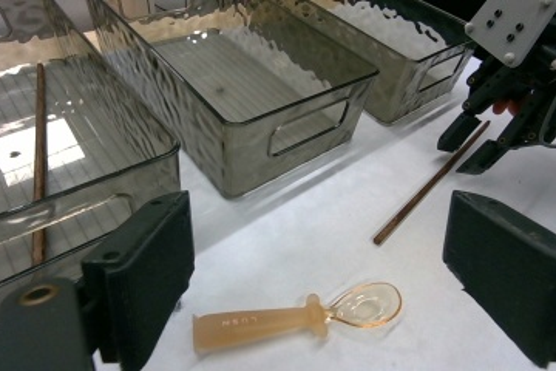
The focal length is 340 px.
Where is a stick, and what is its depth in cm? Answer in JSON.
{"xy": [388, 229], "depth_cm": 26.5}
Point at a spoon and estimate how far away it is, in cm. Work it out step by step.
Location: (366, 306)
Edges: (194, 338), (401, 300)
Apparent size = √((401 − 194)² + (338 − 300)²) = 210 px
True size ≈ 13.5 cm
Distance from the camera = focal length × true size / apparent size = 340 × 13.5 / 210 = 21.9 cm
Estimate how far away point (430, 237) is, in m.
0.270
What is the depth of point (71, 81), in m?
0.325
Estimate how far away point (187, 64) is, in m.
0.376
